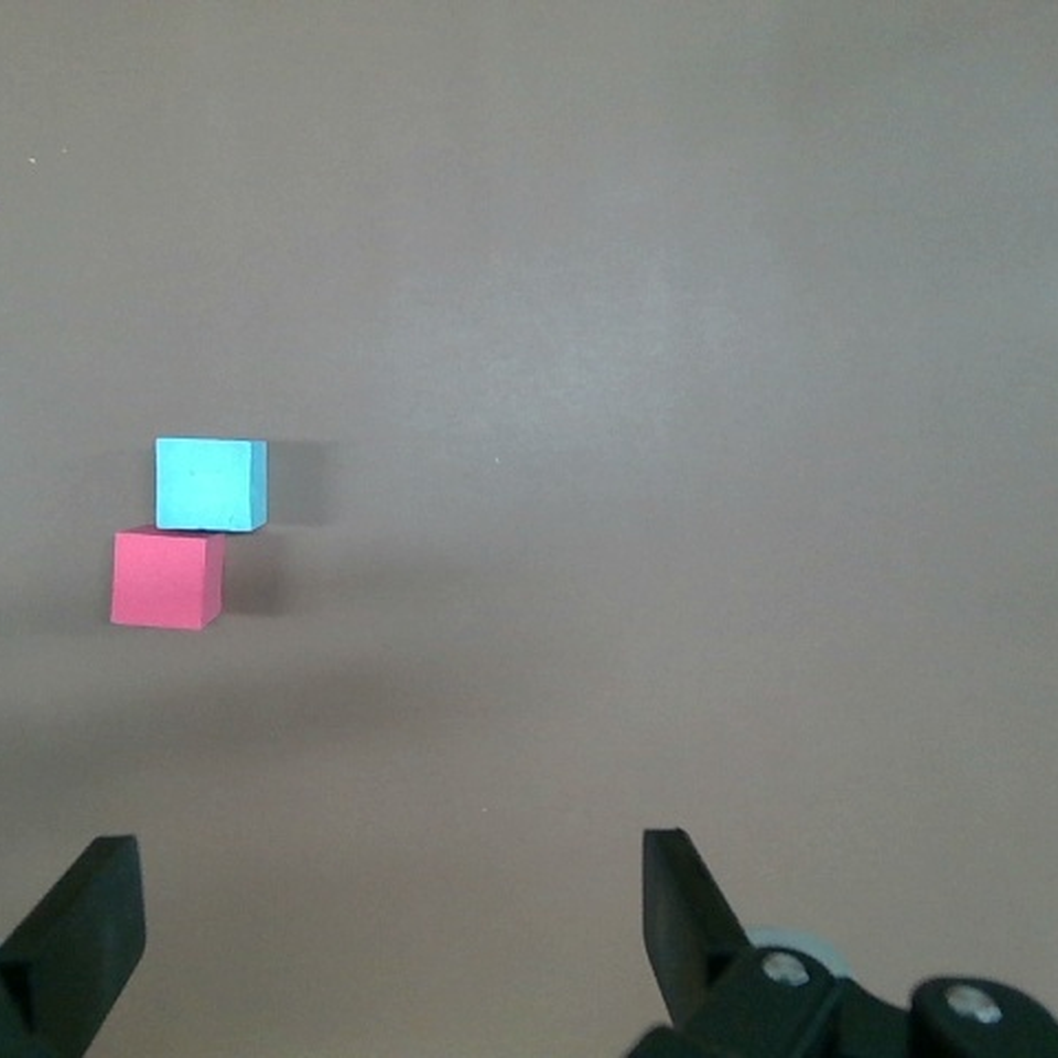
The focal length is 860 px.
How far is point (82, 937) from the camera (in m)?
0.124
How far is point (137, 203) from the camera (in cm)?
58.5
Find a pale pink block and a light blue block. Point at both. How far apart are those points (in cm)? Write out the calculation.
Pale pink block: at (168, 574), depth ~ 55.1 cm
Light blue block: at (212, 483), depth ~ 54.7 cm
Offset in the image plane ~ 6.5 cm
Depth offset = 55.1 - 54.7 = 0.4 cm
Distance = sqrt(offset in the image plane**2 + depth offset**2) = sqrt(6.5**2 + 0.4**2) = 6.5 cm
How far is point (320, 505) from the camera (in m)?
0.607
